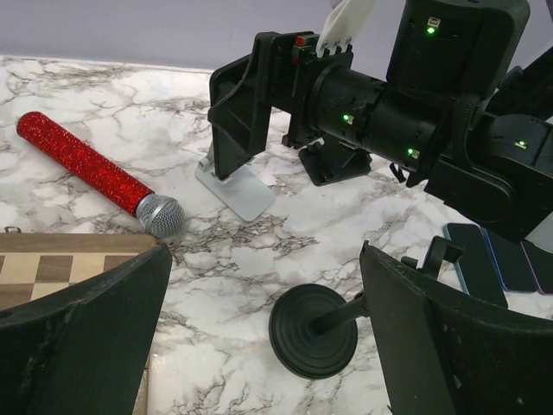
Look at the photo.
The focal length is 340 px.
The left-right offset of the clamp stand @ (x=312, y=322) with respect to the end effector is 4.7 cm to the right.
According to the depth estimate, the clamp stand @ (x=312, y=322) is 40.5 cm from the camera.
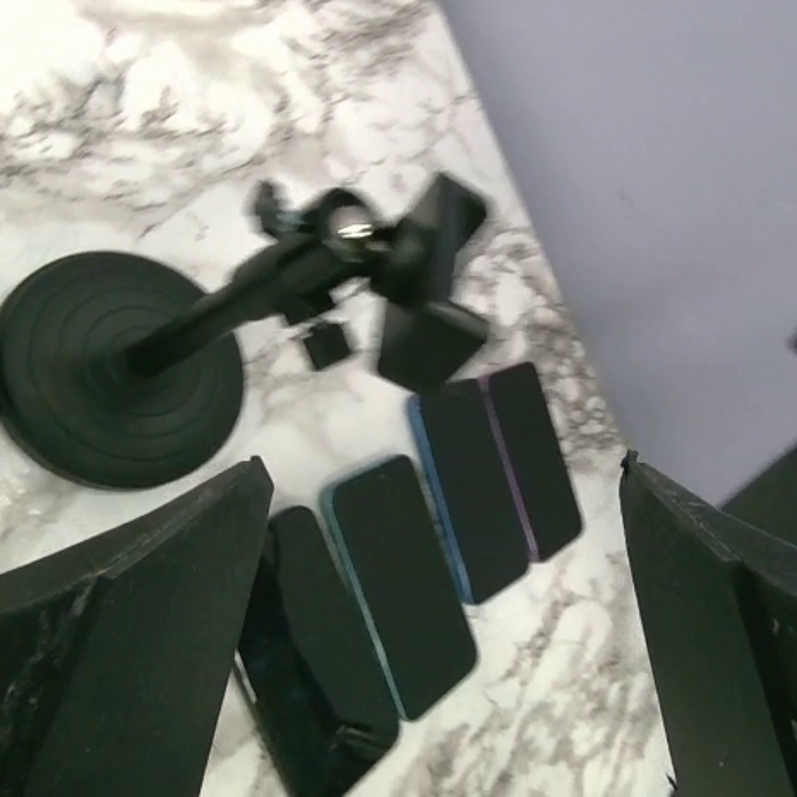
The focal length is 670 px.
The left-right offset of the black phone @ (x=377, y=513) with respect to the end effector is 4.9 cm to the left.
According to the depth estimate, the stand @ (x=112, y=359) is 29.6 cm from the camera.
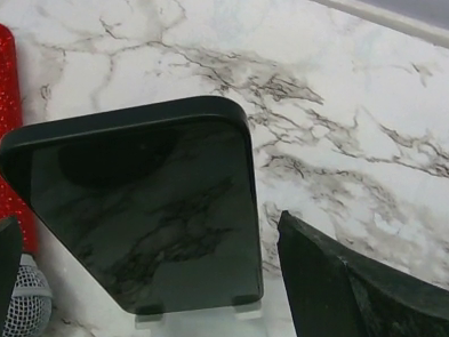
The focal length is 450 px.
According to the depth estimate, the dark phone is 13.7 cm from the camera.
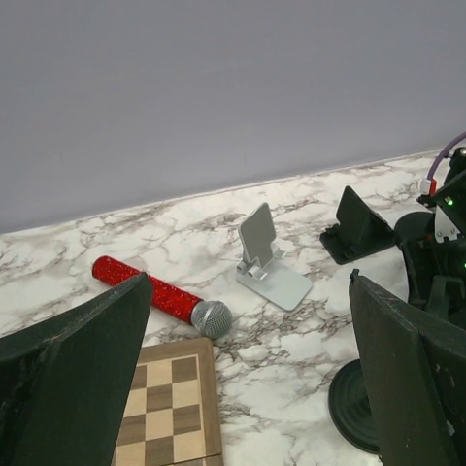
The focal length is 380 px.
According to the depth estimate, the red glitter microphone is 49.7 cm from the camera.
